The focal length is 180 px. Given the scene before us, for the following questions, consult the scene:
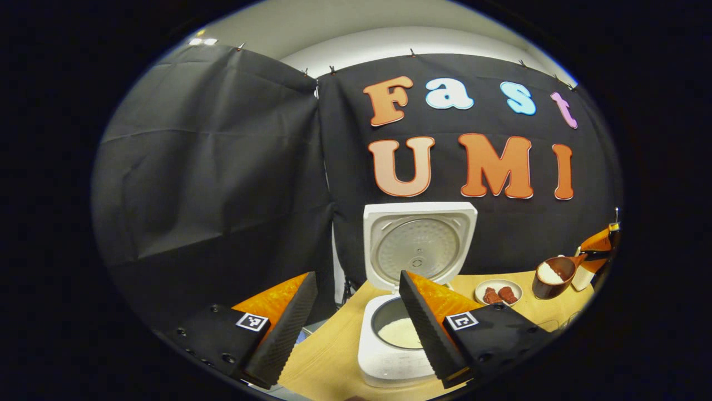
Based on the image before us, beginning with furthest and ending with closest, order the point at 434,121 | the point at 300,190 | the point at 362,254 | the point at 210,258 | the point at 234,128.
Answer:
the point at 362,254 > the point at 300,190 > the point at 434,121 > the point at 234,128 > the point at 210,258

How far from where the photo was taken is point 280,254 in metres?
0.743

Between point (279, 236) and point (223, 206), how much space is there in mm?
323

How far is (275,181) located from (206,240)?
0.417m

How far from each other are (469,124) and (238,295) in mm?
1285

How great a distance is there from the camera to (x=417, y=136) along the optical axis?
0.772m

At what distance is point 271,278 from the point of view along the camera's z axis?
26.63 inches

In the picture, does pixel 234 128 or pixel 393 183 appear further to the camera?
pixel 393 183

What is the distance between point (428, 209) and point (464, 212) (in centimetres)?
7.8

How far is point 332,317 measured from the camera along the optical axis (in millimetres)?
488

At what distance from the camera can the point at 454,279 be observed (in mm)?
638

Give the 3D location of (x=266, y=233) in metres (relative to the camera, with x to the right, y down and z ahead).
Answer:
(-0.377, 0.144, 0.670)

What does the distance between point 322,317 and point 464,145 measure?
160.3cm

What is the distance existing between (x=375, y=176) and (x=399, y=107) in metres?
0.456

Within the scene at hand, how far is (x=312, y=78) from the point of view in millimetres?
970

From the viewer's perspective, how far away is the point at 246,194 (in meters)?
0.580

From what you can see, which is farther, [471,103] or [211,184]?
[471,103]

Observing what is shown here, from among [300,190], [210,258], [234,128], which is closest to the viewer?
[210,258]

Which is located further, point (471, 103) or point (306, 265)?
point (306, 265)

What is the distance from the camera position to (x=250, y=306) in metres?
0.077

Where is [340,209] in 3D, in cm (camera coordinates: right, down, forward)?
(-9.5, 4.5, 110.1)

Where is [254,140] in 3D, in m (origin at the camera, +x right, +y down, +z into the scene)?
(-0.423, -0.297, 0.612)

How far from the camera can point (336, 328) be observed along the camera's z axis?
0.427 metres
